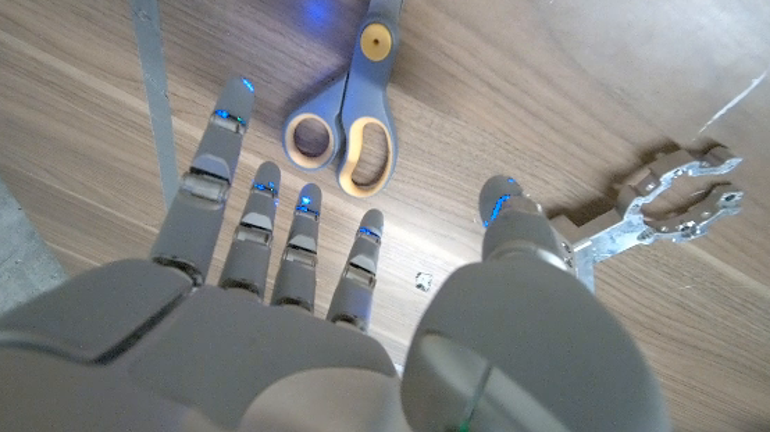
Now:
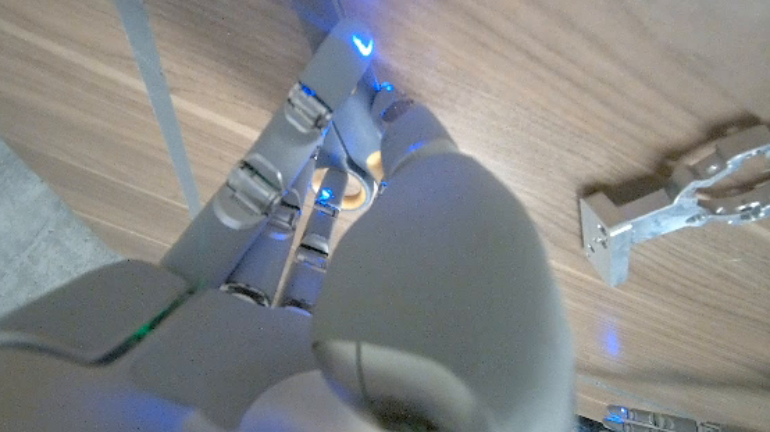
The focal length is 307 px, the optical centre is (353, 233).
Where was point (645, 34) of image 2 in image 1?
[579, 70]
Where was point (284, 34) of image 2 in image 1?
[283, 62]
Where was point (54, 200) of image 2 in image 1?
[29, 230]
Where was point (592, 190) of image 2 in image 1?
[555, 214]
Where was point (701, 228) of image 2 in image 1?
[651, 249]
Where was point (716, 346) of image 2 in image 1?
[690, 388]
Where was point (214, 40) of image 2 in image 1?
[220, 66]
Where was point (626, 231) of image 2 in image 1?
[587, 247]
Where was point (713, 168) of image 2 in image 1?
[651, 187]
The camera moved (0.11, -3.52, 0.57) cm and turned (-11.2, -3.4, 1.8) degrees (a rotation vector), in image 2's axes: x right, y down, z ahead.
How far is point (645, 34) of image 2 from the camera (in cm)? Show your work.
Same point in image 1: (579, 70)
Lens distortion: small, but non-square pixels can throw off triangulation
Estimated depth ≈ 13.4 cm
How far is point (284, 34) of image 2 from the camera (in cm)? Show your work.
Same point in image 1: (283, 62)
Lens distortion: small, but non-square pixels can throw off triangulation
Estimated depth ≈ 17.4 cm
